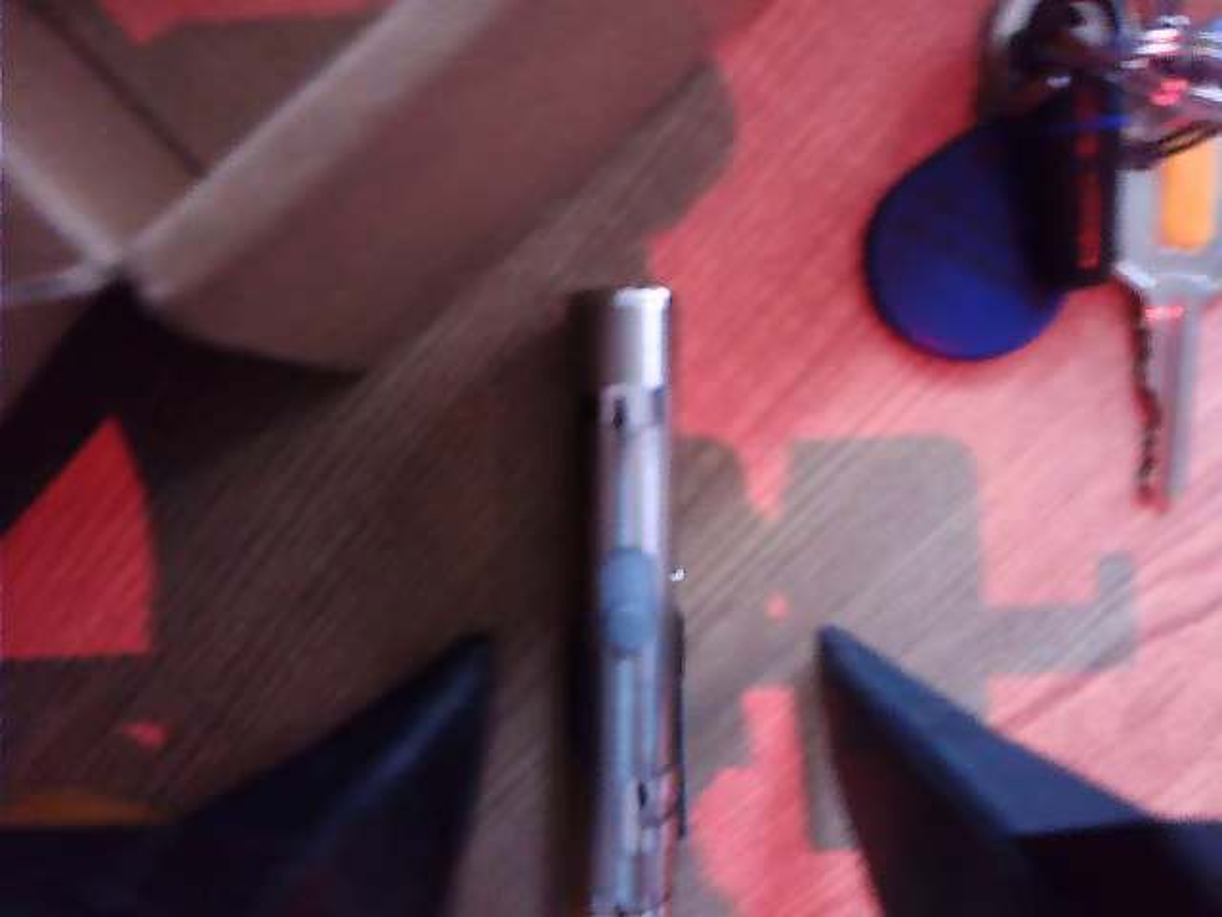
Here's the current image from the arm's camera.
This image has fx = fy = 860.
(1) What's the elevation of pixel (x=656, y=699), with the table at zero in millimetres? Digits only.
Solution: 16
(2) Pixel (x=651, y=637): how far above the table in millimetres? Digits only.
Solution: 16
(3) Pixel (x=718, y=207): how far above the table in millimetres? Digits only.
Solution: 0
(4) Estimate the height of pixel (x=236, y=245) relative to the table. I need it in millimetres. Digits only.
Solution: 66
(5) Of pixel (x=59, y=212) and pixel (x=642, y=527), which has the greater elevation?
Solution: pixel (x=59, y=212)
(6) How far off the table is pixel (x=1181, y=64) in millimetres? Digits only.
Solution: 17
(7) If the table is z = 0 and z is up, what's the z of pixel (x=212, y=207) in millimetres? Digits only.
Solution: 69
